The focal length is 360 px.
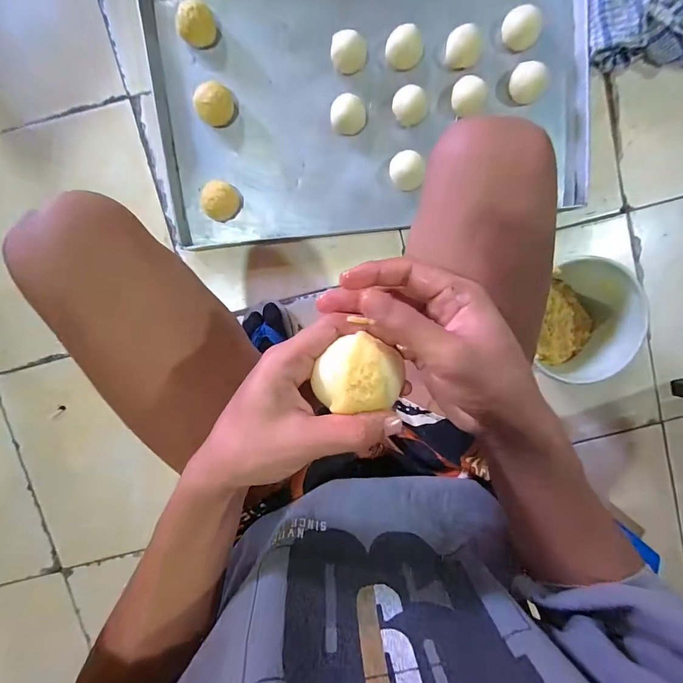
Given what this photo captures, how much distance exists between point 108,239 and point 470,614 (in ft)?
1.255

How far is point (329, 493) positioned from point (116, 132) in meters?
0.697

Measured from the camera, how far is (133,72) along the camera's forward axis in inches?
25.25

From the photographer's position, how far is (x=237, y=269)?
2.185 feet

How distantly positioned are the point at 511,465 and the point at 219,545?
205mm

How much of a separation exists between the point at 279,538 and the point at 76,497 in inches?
30.23

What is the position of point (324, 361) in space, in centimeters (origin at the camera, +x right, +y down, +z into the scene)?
(-1.0, 1.2, 21.1)

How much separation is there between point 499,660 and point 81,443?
892mm

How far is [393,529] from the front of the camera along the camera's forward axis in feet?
1.015

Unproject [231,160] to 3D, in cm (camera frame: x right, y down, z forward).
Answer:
(-19.5, -32.0, 63.8)

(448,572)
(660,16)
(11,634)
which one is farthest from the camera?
(11,634)

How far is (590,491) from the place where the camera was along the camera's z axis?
248mm

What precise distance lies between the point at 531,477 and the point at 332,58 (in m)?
0.686

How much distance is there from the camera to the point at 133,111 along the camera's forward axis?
633 mm

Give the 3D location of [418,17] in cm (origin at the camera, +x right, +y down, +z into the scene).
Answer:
(13.1, -54.6, 60.8)

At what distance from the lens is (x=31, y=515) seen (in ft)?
2.373

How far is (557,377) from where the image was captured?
57.6cm

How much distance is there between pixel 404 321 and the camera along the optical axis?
19.3 cm

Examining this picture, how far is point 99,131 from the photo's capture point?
2.021ft

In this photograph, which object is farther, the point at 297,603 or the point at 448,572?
the point at 448,572

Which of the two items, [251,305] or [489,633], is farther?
[251,305]

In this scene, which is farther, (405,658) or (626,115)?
(626,115)

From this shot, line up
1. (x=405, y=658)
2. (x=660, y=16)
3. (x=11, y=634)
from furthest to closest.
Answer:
1. (x=11, y=634)
2. (x=660, y=16)
3. (x=405, y=658)
